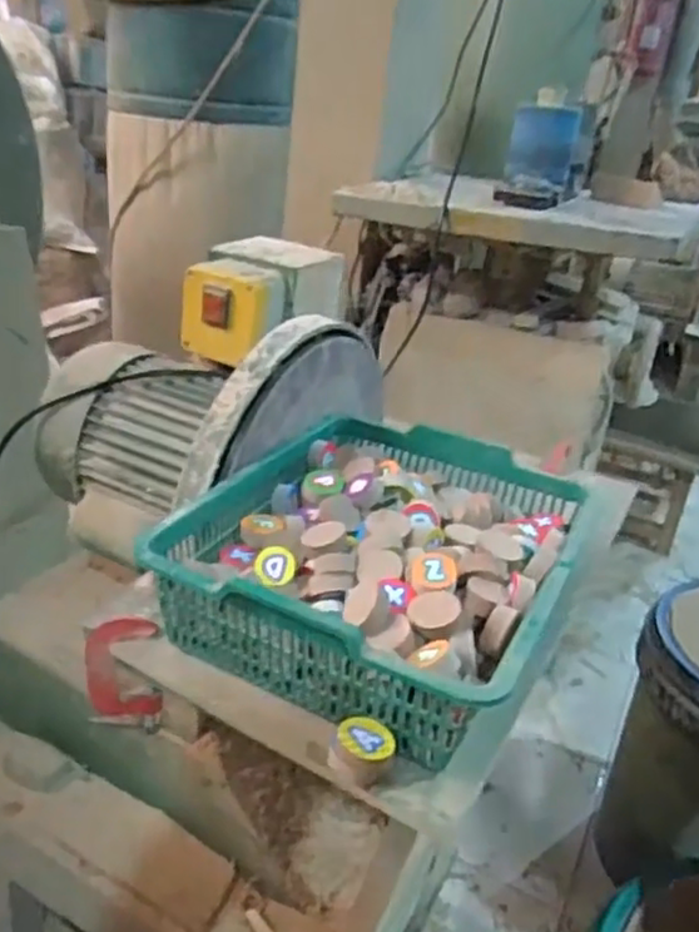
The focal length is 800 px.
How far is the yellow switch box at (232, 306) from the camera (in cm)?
76.0
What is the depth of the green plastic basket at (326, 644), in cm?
55.4
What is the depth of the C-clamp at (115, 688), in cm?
54.5
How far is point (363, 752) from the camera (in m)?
0.422
